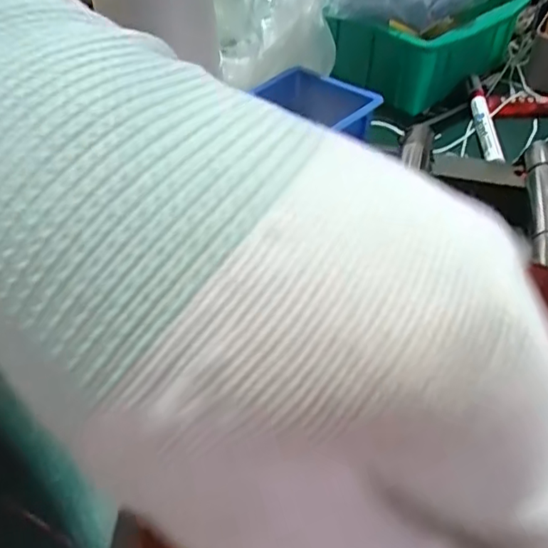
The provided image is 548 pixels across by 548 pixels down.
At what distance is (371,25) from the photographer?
21.63 inches

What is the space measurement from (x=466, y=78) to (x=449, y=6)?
3.20 inches

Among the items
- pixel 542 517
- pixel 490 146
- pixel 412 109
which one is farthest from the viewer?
pixel 412 109

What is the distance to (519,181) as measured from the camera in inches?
17.64

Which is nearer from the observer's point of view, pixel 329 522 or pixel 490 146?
pixel 329 522

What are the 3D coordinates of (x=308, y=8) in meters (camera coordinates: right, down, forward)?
(0.030, -0.232, 0.498)

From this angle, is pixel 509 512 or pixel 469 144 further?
pixel 469 144

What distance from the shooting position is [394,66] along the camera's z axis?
542 mm

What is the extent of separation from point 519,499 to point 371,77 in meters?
0.54

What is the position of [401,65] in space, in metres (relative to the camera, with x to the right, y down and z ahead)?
(0.121, -0.197, 0.537)

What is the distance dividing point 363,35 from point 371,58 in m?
0.03

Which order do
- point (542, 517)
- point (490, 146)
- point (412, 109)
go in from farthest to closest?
point (412, 109)
point (490, 146)
point (542, 517)

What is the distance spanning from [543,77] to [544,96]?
0.02m

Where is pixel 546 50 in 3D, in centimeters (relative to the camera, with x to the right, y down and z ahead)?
(27.3, -22.4, 56.8)

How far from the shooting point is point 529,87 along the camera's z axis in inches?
23.56

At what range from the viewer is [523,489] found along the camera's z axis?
75 millimetres

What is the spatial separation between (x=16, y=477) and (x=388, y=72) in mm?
469

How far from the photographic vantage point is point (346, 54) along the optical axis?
58.2 centimetres

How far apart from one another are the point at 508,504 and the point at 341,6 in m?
0.56

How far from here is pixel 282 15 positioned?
0.48m

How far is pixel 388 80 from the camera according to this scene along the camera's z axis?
1.803ft

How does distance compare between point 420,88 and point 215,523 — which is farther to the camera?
point 420,88

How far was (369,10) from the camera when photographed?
1.800 feet
